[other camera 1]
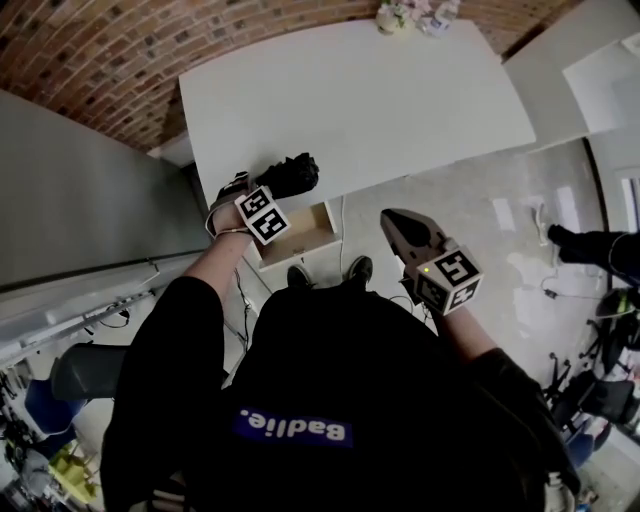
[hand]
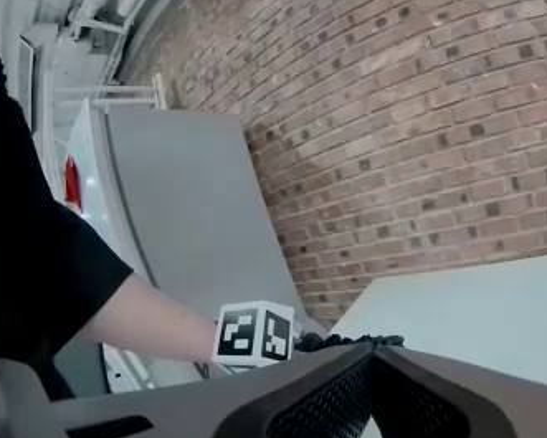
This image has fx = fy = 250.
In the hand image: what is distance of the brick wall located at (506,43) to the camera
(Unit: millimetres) Seen from the camera, the brick wall located at (506,43) lies at a depth of 372 mm.
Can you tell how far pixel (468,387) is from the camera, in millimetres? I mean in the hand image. Seen from the camera, pixel (468,387) lies at a depth of 53 mm.
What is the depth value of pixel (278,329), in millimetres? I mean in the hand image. The z-distance from the camera to pixel (278,329) is 274 mm.
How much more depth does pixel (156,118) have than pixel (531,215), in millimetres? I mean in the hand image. Measured from the camera, pixel (156,118) sits behind pixel (531,215) by 318 mm.
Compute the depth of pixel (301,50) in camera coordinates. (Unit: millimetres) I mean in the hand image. Pixel (301,50) has a depth from the camera of 804 mm.
